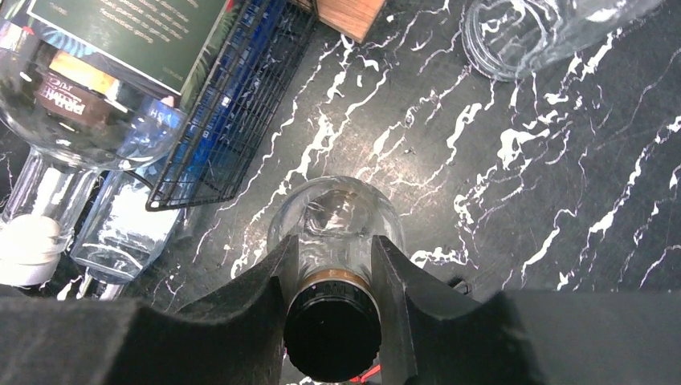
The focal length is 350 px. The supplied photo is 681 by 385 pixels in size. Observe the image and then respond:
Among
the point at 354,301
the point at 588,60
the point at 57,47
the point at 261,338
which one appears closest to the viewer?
the point at 261,338

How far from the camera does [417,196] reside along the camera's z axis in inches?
13.85

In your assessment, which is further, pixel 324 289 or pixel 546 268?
pixel 546 268

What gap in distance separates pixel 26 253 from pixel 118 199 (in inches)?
3.49

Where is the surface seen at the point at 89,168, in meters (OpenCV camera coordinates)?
(-0.137, -0.015, 0.188)

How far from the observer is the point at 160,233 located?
0.951 ft

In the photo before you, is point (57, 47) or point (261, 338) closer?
point (261, 338)

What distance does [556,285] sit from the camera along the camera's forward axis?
0.357 meters

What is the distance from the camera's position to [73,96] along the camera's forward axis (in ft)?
0.524

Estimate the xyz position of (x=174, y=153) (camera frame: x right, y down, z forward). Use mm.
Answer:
(-98, -25, 203)

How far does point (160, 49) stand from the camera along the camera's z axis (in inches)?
6.50

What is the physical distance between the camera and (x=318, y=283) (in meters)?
0.102

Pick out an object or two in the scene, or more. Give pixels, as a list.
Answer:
- upright clear glass bottle [333, 216]
- rack [233, 120]

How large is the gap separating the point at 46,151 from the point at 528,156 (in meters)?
0.382

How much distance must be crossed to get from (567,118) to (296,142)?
273 millimetres

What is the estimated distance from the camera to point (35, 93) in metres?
0.158

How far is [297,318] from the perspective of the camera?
95 millimetres

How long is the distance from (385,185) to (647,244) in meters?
0.277
